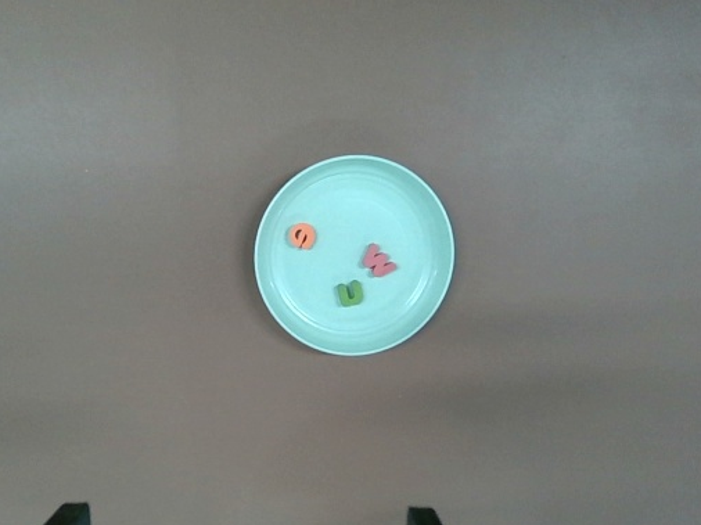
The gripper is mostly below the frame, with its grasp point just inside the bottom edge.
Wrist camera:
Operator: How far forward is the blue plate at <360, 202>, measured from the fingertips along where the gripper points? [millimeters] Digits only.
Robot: 389
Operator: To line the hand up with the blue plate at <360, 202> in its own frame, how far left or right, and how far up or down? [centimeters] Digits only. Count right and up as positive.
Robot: (8.6, 13.6)
